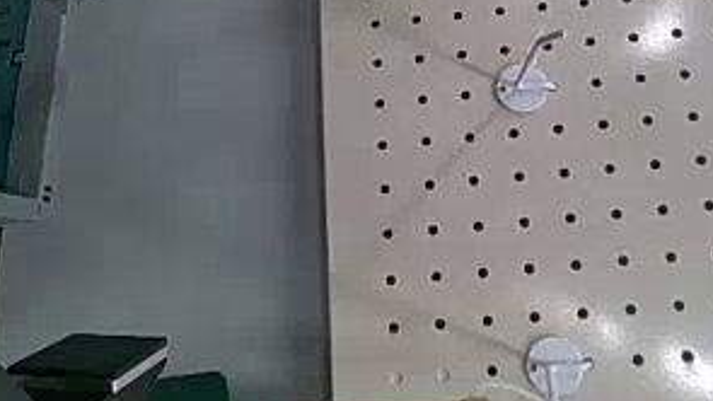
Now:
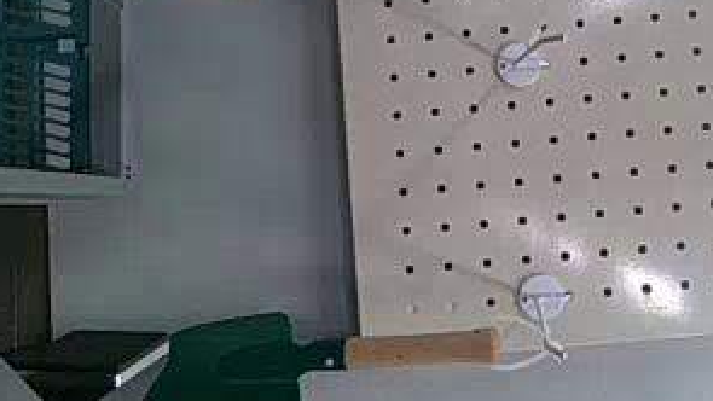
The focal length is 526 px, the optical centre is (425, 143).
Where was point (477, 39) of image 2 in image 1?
[474, 61]
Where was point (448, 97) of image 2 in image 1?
[440, 125]
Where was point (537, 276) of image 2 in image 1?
[549, 338]
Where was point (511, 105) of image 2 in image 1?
[513, 133]
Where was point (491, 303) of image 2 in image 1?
[493, 372]
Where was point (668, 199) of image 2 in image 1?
[707, 243]
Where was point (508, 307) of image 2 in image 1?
[514, 378]
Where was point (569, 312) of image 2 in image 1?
[589, 386]
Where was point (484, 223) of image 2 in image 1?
[483, 272]
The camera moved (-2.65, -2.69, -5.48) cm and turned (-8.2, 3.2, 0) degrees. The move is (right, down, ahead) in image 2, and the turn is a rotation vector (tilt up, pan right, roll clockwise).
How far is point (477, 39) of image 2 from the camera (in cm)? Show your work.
Match in image 1: (474, 61)
Lens distortion: small
Without the rotation = (474, 61) rotated by (8.2, -3.2, 0) degrees = (446, -18)
Disparity in y = -18 - 39 = -57 px
Pixels from centre = -18 - 143 = -161 px
Depth = (focal length * move down - pixels from centre * move ahead) / disparity = (526 * (-2.69) - (-161) * (-5.48)) / (-57) = (-1414.94 - 882.28) / (-57) = -2297.22 / (-57) = 40.3 cm
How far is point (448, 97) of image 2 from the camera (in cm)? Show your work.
Match in image 1: (440, 125)
Lens distortion: small
Without the rotation = (440, 125) rotated by (8.2, -3.2, 0) degrees = (411, 49)
Disparity in y = 49 - 97 = -48 px
Pixels from centre = 49 - 143 = -94 px
Depth = (focal length * move down - pixels from centre * move ahead) / disparity = (526 * (-2.69) - (-94) * (-5.48)) / (-48) = (-1414.94 - 515.12) / (-48) = -1930.06 / (-48) = 40.2 cm
